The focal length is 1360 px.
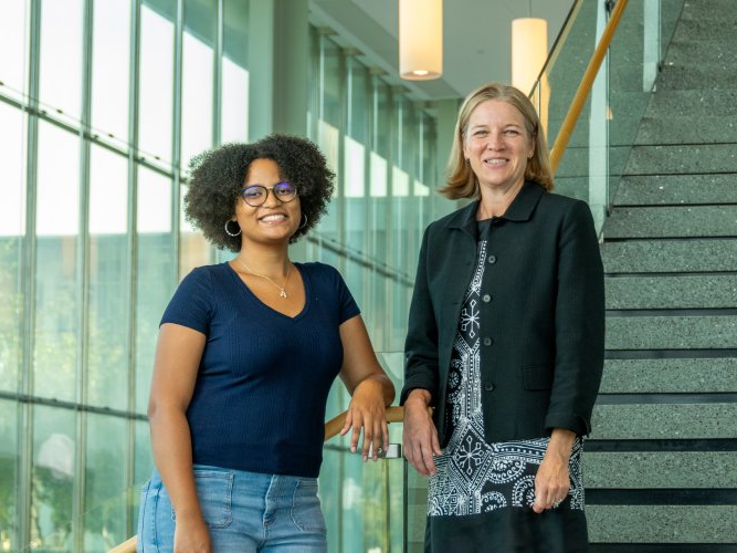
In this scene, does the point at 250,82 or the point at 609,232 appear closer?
the point at 609,232

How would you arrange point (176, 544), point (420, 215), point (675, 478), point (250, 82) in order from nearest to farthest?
1. point (176, 544)
2. point (675, 478)
3. point (250, 82)
4. point (420, 215)

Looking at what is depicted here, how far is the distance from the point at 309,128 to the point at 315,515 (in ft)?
44.9

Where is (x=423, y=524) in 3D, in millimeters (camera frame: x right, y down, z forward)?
(156, 700, 3837)

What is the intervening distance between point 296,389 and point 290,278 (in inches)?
12.3

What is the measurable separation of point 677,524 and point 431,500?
207 cm

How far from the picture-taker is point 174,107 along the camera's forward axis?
1256 cm

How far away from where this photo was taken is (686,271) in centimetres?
639

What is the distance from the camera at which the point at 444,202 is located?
21583 millimetres

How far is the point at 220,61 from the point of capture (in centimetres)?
1368

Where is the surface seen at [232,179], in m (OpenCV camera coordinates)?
(-0.32, -0.23, 3.19)

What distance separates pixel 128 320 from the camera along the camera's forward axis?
37.9 feet

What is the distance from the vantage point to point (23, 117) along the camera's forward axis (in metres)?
9.86

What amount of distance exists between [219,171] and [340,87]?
593 inches

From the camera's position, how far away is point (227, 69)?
1387 cm

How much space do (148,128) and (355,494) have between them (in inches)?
317

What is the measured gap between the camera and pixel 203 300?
3.01 metres

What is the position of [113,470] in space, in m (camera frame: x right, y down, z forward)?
(-2.11, 1.60, 11.26)

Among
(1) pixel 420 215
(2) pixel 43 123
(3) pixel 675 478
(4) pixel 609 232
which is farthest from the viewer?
(1) pixel 420 215

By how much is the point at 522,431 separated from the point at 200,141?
34.1 ft

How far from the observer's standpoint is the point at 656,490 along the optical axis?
524cm

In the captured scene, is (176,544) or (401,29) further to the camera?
(401,29)

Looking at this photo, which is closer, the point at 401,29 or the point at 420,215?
the point at 401,29
